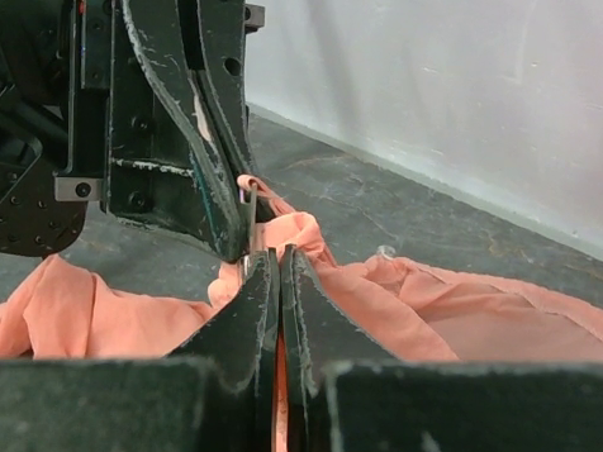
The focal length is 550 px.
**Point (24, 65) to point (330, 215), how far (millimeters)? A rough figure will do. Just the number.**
322

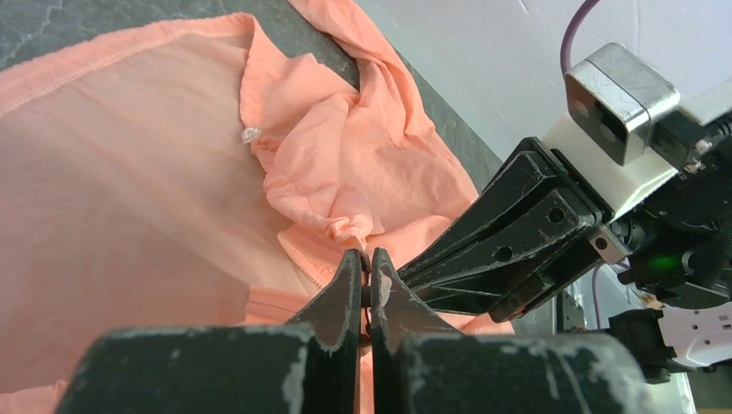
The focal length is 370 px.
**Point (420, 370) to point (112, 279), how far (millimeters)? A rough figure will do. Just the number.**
273

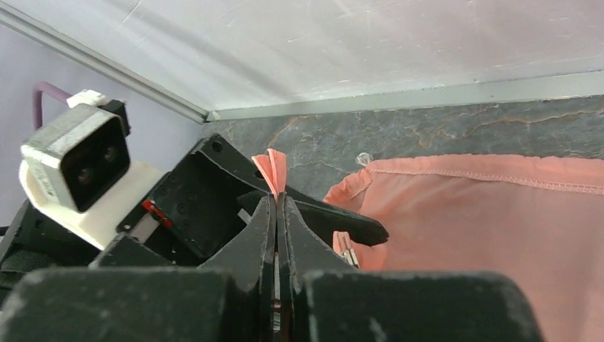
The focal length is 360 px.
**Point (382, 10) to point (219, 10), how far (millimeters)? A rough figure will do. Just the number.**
181

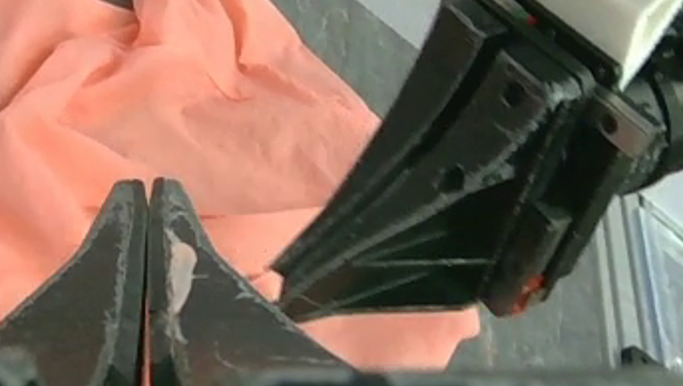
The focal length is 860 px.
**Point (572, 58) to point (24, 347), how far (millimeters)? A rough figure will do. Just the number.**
215

